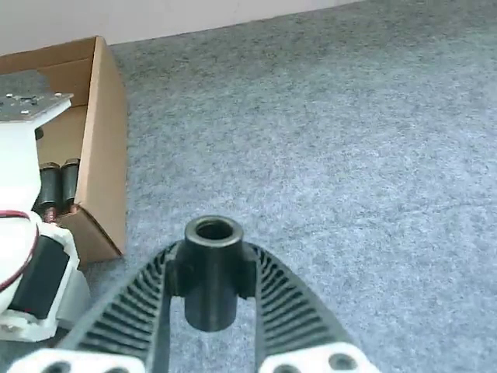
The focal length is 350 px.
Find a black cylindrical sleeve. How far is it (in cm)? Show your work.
Pixel: (210, 273)
Edge pixels: (206, 330), (212, 216)
Apparent size = √((212 − 206)² + (330 − 216)²) = 114 px
Physical size ≈ 3.9 cm
Depth = focal length × physical size ÷ apparent size = 350 × 3.9 ÷ 114 = 12.0 cm
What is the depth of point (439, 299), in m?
0.22
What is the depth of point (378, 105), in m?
0.32
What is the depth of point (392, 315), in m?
0.21
